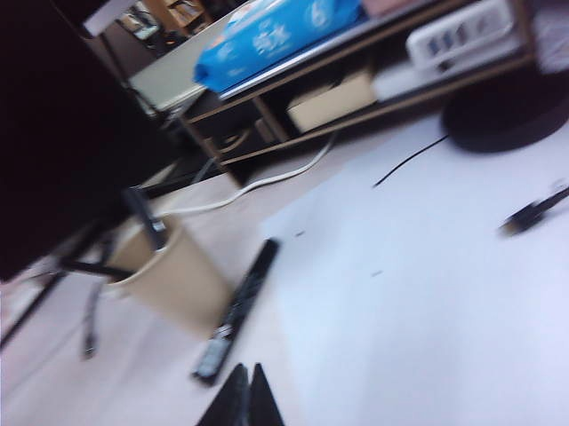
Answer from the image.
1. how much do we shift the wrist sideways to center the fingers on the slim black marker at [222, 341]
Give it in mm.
left: 45 mm
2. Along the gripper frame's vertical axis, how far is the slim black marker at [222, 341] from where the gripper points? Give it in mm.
down: 164 mm
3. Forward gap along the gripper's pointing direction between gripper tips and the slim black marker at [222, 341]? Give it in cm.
approximately 15 cm
